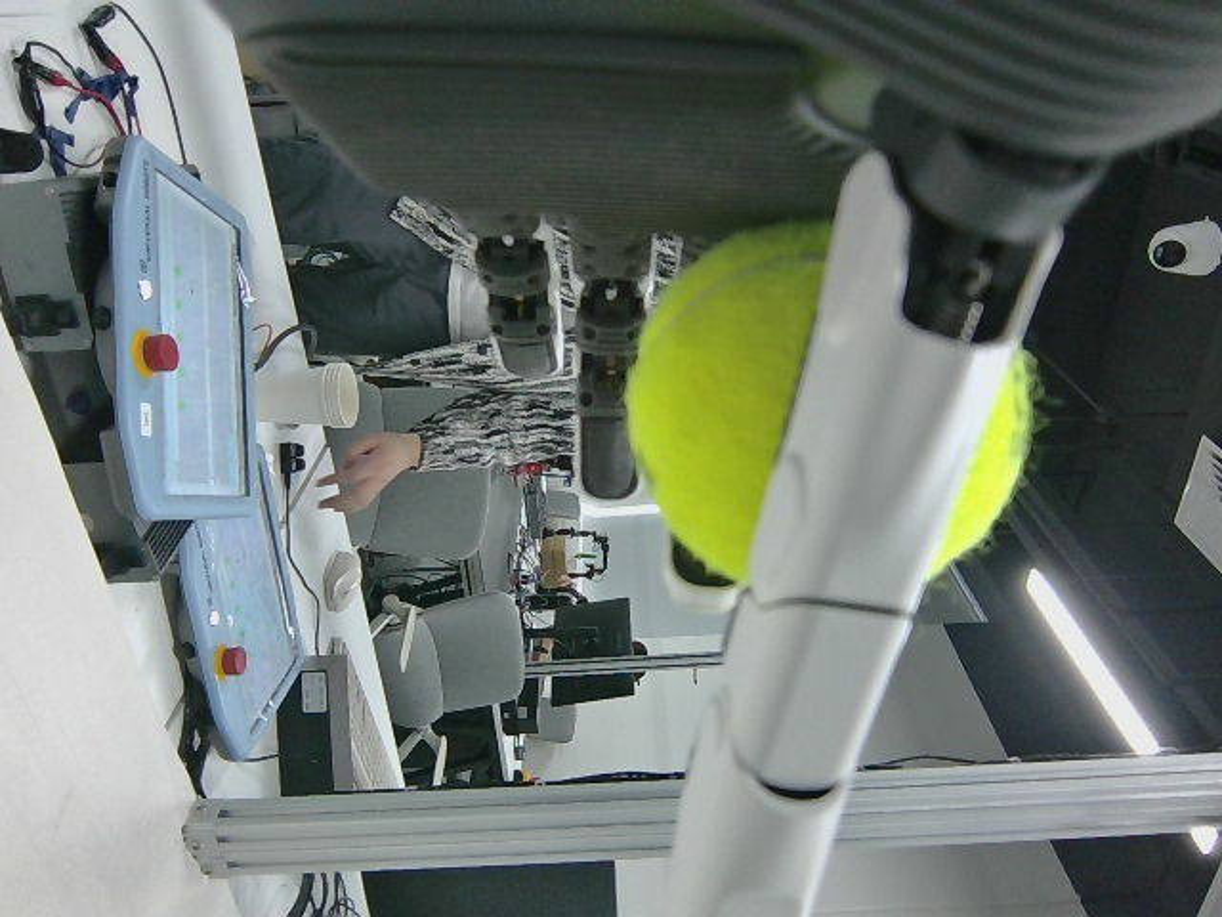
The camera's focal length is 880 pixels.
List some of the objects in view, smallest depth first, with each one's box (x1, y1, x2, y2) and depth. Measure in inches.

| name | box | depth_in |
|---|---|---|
| paper cup | [256, 363, 359, 428] | 41.0 |
| gray office chair | [372, 592, 525, 783] | 100.9 |

